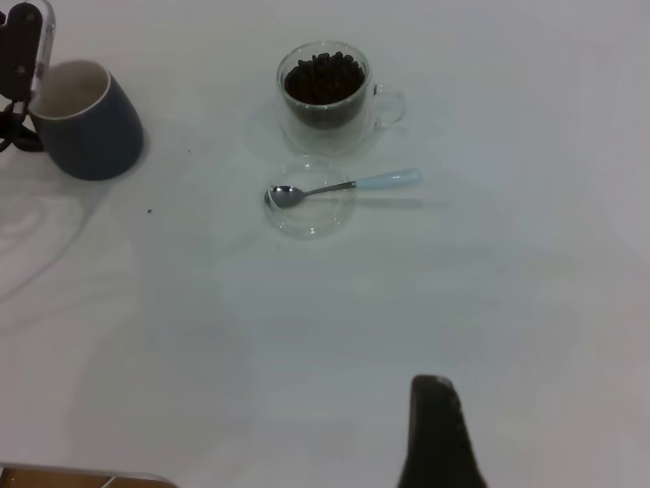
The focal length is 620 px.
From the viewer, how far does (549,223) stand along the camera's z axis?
0.547 m

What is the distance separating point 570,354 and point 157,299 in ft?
1.122

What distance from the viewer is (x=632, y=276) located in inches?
20.25

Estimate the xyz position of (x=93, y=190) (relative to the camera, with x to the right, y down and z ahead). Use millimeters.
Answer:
(-220, -58, 608)

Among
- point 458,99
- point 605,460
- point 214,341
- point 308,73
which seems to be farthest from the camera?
point 458,99

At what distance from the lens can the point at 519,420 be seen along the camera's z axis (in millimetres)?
462

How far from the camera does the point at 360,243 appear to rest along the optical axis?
55.2cm

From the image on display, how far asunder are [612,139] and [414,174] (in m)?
0.189

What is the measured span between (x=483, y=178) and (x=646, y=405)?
233mm

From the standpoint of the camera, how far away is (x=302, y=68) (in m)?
0.570

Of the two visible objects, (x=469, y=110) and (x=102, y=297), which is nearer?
(x=102, y=297)

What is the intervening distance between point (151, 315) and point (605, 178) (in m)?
0.423

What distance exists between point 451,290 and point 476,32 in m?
0.320

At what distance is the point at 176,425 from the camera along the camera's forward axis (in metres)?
0.481

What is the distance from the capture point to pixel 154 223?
22.89 inches

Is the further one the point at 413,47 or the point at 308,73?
the point at 413,47

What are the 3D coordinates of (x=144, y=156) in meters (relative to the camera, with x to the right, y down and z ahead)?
(-0.176, -0.094, 0.625)

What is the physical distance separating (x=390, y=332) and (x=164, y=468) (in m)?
0.202

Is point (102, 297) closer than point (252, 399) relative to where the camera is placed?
No

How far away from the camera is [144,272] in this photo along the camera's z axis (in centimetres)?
55.4

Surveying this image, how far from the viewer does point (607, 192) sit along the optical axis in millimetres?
558

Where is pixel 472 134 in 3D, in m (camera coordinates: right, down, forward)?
(0.150, -0.112, 0.606)

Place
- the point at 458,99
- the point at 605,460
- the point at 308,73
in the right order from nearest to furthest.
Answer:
the point at 605,460 < the point at 308,73 < the point at 458,99
